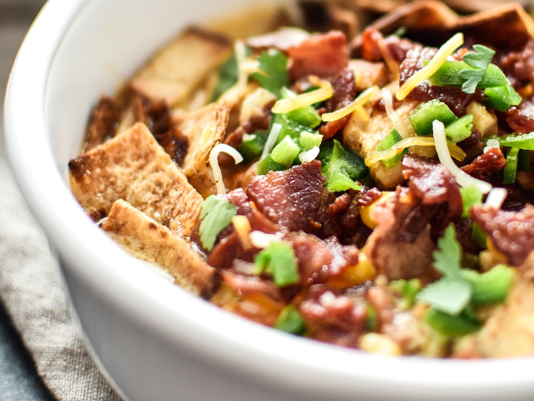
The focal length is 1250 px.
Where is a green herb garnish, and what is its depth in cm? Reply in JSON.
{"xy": [215, 219], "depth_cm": 25.3}
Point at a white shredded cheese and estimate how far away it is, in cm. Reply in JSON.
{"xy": [449, 161], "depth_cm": 25.4}
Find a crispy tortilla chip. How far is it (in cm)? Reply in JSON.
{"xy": [136, 180], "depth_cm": 27.0}
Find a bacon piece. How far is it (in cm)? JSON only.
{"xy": [400, 237], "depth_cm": 24.3}
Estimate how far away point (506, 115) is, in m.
0.27
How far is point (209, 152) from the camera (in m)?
0.27
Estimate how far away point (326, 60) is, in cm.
28.8
